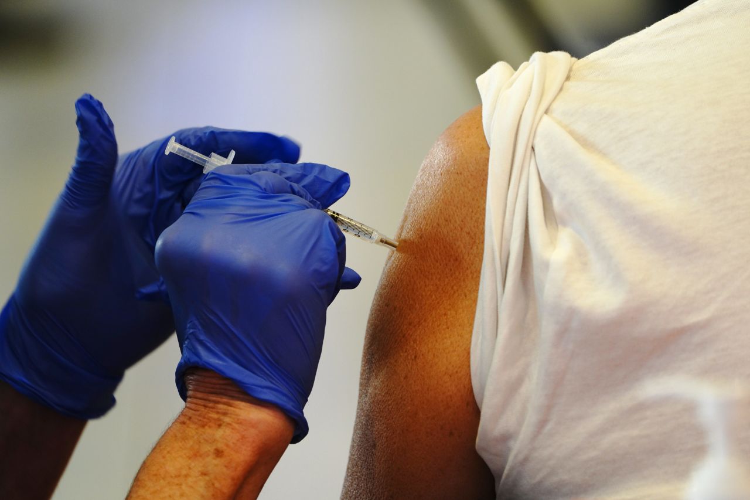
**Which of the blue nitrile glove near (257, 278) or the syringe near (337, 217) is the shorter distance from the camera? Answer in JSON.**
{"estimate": "blue nitrile glove"}

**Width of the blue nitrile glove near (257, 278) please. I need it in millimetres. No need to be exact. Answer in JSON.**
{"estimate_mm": 93}

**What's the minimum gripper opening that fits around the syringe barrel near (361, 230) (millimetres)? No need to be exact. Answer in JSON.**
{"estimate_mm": 7}

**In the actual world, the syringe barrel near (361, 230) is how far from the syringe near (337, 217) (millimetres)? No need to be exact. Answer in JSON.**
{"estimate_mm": 17}

